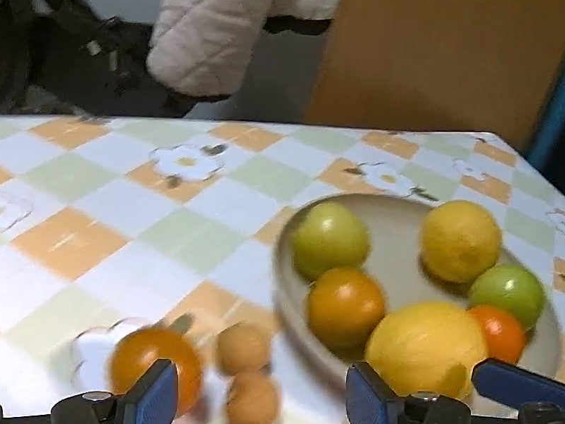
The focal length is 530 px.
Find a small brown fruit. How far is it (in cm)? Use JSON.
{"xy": [254, 393], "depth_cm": 22.9}
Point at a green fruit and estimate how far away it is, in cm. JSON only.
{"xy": [508, 288], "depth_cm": 29.9}
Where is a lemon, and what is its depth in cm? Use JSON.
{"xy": [461, 237], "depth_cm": 31.9}
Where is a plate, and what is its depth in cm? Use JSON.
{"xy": [395, 221], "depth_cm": 37.9}
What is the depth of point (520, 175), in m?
0.552
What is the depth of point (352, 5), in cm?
61.0
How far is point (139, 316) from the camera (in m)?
0.280
